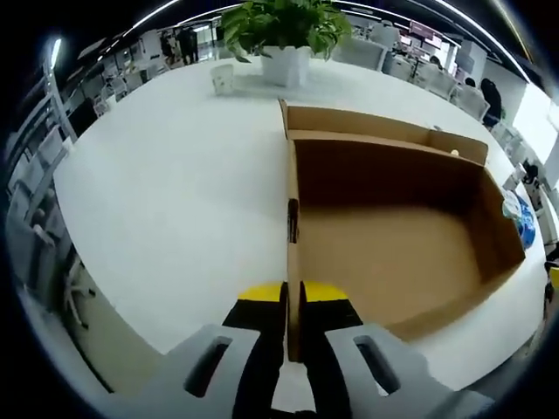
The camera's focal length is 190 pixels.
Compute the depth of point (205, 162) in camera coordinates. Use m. About 0.261m.
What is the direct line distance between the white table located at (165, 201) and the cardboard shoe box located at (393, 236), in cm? About 29.4cm.
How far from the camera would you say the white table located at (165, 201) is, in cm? About 21.8cm.
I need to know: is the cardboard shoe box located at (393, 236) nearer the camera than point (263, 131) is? Yes.
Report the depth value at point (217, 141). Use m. About 0.292m.
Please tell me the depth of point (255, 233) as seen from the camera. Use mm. About 193mm.
